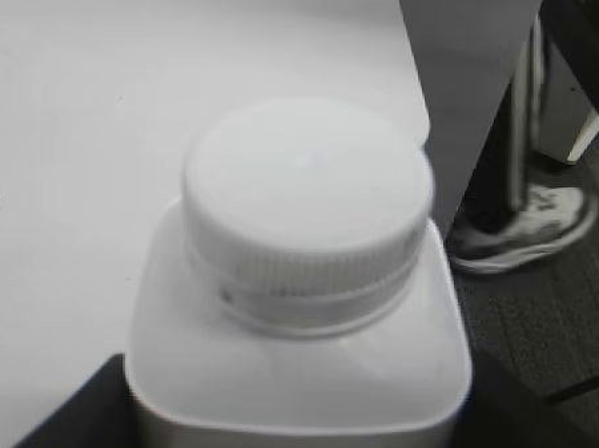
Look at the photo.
(1) my fingertips and the cap seen at (x=308, y=200): how far apart? A rough figure will do. Don't use digits.
Solution: five centimetres
(2) What's the depth of the bottle seen at (x=300, y=372) in this frame? A rough figure will do. Don't use digits.
Solution: ten centimetres
